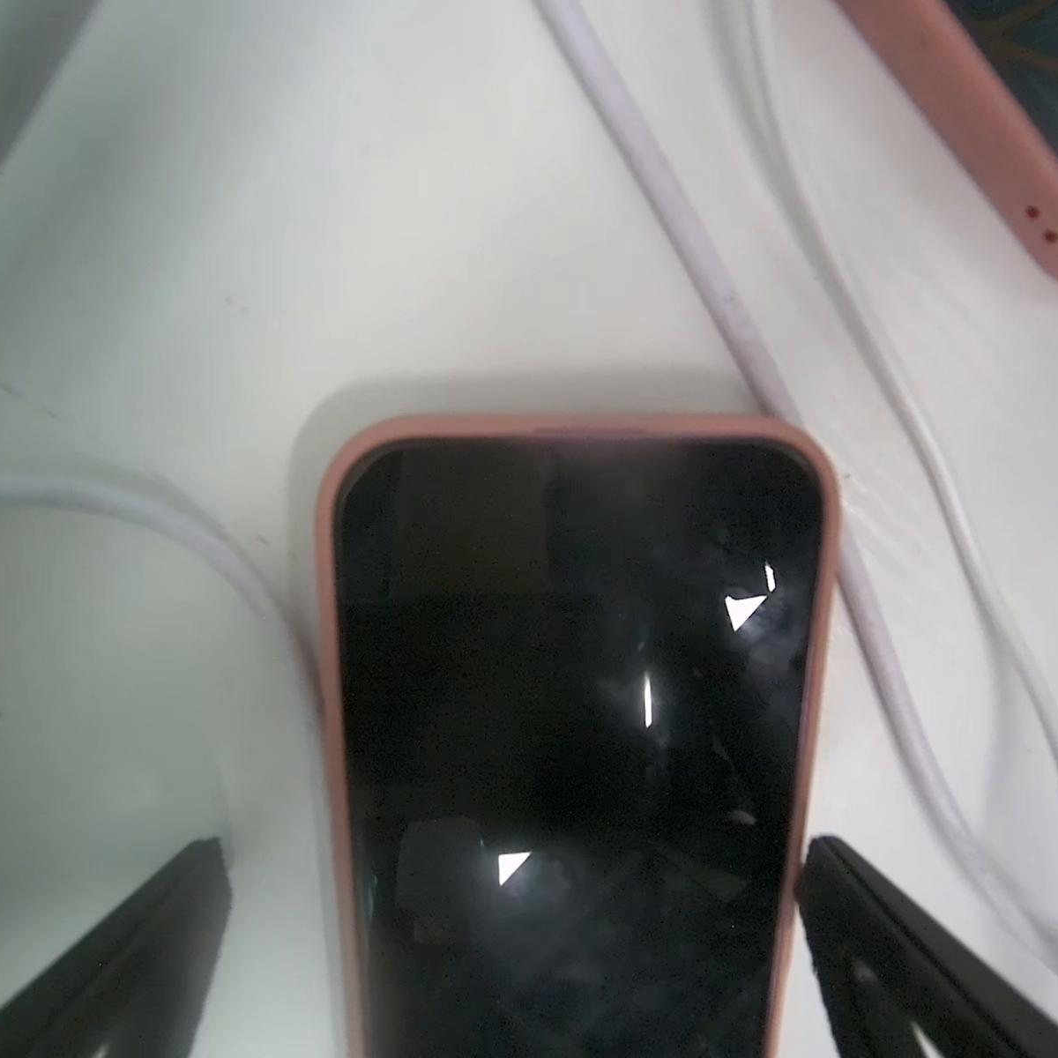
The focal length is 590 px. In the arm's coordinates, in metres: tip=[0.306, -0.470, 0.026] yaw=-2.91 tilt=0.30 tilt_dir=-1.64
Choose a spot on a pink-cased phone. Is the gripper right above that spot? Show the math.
Pink-cased phone: at (571, 734)
Where the gripper would land: (511, 859)
Offset right in the picture ≈ 0.008 m
Offset up in the picture ≈ 0.022 m
Picture right, in the arm's axes = (cos(yaw), sin(yaw)) = (cos(-2.91), sin(-2.91)) = (-0.973, -0.230)
Picture up, in the arm's axes = (-sin(yaw), cos(yaw)) = (0.230, -0.973)
Move = offset right · picture right + offset up · picture up = 0.008 · (-0.973, -0.230) + 0.022 · (0.230, -0.973) = (-0.003, -0.023) m
Target = tip + move = (0.306, -0.470) + (-0.003, -0.023) = (0.303, -0.493) m
Distance to move = √((-0.003)² + (-0.023)²) = 0.023 m
Lined up (within 0.02 m)? 0.023 ≥ 0.02, so no
